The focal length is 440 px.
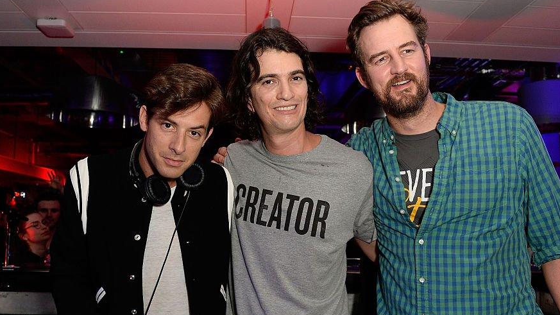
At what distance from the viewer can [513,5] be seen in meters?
4.53

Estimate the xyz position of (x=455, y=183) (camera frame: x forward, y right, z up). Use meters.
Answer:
(1.84, 0.72, -0.11)

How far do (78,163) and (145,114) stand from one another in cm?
35

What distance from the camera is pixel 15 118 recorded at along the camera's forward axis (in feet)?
40.8

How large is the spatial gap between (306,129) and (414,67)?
69cm

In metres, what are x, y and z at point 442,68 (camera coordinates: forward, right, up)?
(7.68, 2.80, 1.54)

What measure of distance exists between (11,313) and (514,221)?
109 inches

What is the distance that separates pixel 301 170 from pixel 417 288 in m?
0.67

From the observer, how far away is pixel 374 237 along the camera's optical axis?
81.0 inches

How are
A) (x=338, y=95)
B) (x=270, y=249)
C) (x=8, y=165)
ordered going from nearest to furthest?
(x=270, y=249) → (x=338, y=95) → (x=8, y=165)

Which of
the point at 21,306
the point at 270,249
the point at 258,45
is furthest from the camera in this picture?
the point at 21,306

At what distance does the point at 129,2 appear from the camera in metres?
4.37

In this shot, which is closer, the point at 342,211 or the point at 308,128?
the point at 342,211

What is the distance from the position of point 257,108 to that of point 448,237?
994 millimetres

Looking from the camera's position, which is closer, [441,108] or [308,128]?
[441,108]

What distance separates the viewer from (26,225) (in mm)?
5348

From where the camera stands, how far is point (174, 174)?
1837 mm

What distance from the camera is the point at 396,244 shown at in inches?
74.8

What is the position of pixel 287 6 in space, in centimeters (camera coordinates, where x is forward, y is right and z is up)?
(446, 7, 153)

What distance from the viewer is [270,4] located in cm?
438

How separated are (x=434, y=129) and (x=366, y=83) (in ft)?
1.25

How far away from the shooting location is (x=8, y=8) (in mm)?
4542
